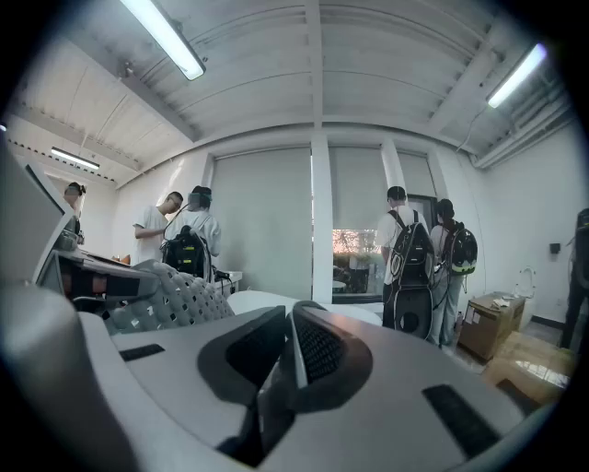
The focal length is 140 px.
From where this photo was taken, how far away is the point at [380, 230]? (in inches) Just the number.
42.3
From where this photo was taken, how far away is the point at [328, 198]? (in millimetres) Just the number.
1462
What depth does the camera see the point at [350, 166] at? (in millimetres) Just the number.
1581
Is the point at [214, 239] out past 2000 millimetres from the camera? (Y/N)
N
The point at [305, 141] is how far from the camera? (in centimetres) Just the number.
161.8
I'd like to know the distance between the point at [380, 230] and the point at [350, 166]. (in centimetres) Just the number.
97.6
